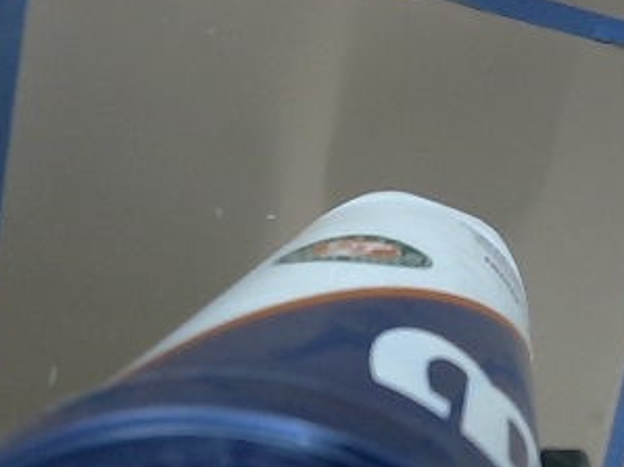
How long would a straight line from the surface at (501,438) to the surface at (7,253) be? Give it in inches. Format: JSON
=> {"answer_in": 9.3}
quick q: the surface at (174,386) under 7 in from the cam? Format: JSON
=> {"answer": true}
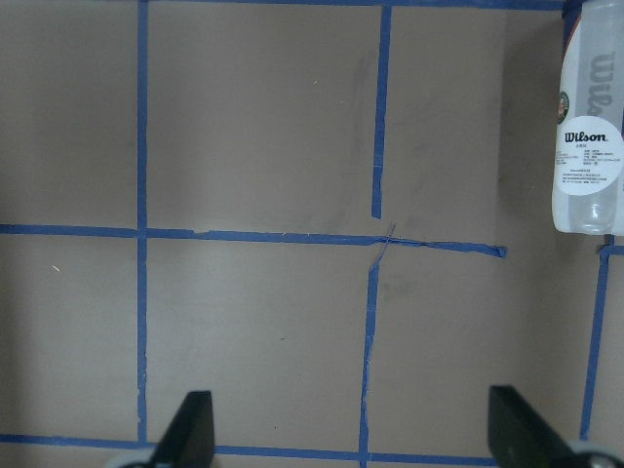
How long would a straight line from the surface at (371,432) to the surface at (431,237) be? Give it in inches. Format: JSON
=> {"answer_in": 8.8}
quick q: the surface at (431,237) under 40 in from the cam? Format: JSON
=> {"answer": true}
